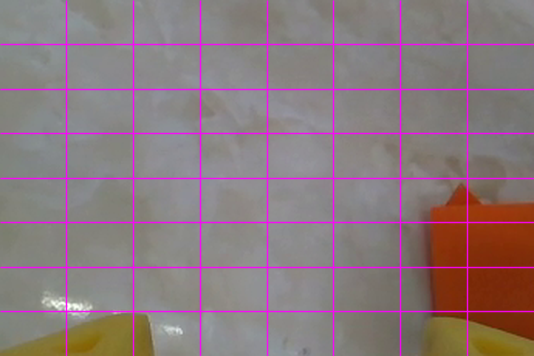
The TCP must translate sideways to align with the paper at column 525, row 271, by 9.5cm to the right.
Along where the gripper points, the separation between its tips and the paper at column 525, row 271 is 12.4cm.
